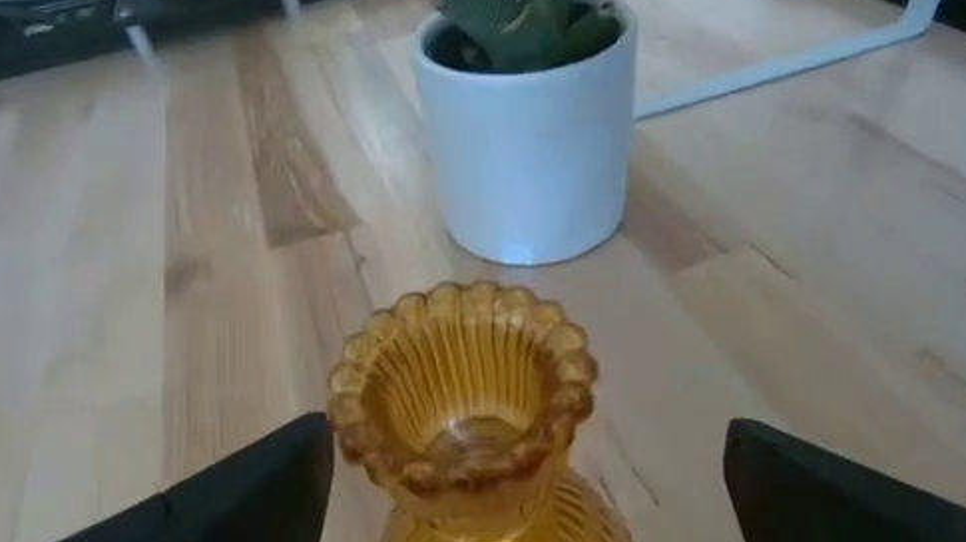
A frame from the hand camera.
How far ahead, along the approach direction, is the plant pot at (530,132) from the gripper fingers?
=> It's 11.3 centimetres.
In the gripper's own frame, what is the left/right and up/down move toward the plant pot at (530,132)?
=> Move the gripper 0.8 centimetres right and 4.3 centimetres up.
